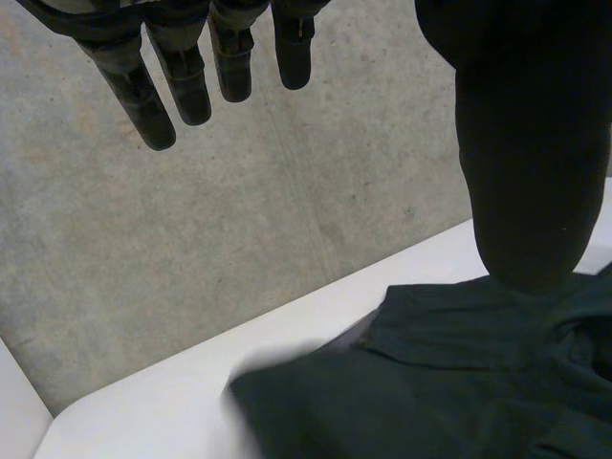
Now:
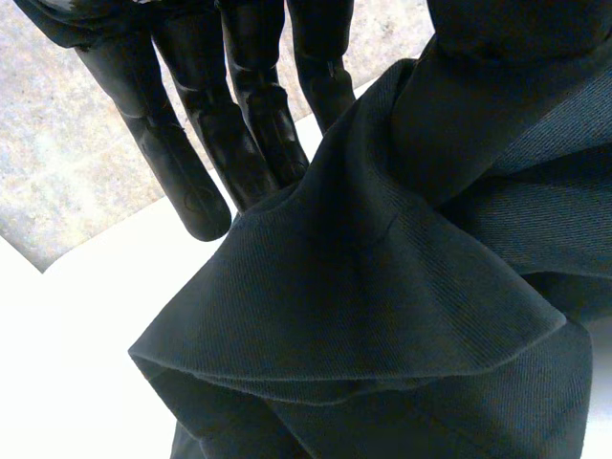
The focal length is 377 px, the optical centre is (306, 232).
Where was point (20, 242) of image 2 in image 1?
[42, 383]
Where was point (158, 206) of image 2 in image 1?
[179, 359]
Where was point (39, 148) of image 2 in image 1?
[85, 298]
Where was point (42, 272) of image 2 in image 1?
[55, 416]
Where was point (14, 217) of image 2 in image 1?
[44, 358]
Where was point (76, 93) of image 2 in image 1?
[129, 254]
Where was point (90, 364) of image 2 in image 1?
out of view
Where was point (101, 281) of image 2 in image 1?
[109, 446]
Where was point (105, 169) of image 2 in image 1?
[138, 320]
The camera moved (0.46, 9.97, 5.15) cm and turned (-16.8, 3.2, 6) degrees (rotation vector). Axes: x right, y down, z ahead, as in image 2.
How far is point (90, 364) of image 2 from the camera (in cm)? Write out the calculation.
In image 1: out of view, so can't triangulate
Depth ≈ 39.6 cm
